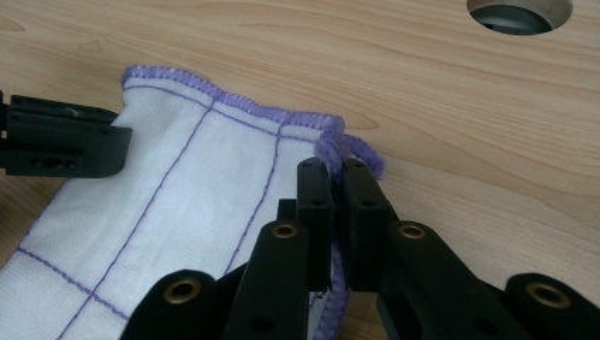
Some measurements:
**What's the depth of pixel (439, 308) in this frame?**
about 49 millimeters

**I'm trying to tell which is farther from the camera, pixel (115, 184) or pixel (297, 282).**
pixel (115, 184)

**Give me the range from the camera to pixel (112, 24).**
about 221 millimeters

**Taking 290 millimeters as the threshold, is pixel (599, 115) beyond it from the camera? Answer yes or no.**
no

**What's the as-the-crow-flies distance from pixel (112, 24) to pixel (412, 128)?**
about 221 millimeters

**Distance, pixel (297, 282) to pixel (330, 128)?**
about 64 millimeters

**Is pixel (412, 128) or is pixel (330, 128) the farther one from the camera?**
pixel (412, 128)

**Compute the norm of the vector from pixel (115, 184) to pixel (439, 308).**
about 126 millimeters

